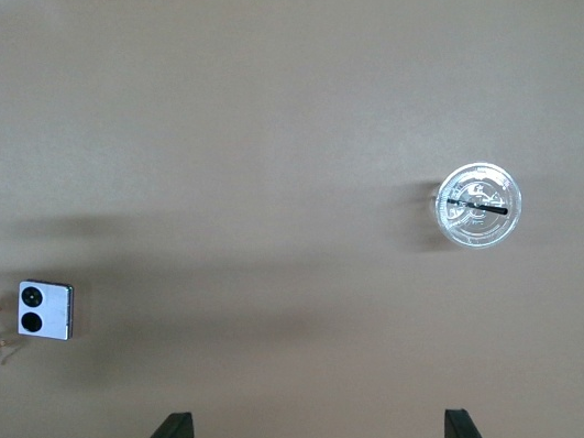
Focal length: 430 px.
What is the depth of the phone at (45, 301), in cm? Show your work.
Actual span ≈ 9.0 cm
Edge pixels: (44, 337), (46, 281)
Span in pixels = √((46 − 44)² + (337 − 281)²) = 56 px
Depth = focal length × actual span ÷ span in pixels = 430 × 9.0 ÷ 56 = 69.1 cm
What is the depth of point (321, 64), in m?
0.60
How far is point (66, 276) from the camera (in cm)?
65.7
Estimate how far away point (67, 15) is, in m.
0.59
